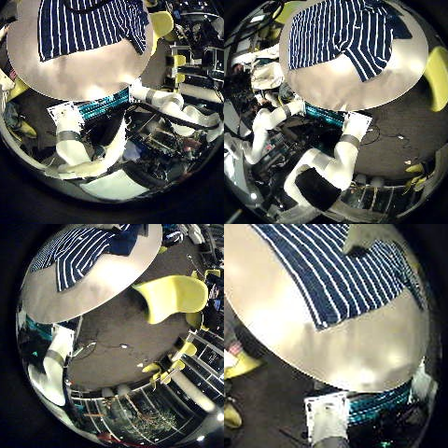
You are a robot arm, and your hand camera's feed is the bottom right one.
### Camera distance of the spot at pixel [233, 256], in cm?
The spot at pixel [233, 256] sits about 20.4 cm away.

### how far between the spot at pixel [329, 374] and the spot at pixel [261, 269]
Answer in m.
Approximately 0.312 m.

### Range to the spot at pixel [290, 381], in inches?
38.4 in, roughly.

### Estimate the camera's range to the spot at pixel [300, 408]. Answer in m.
1.013 m or so.

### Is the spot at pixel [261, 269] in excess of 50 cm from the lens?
No

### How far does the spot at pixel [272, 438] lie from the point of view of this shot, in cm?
Around 92.5 cm.

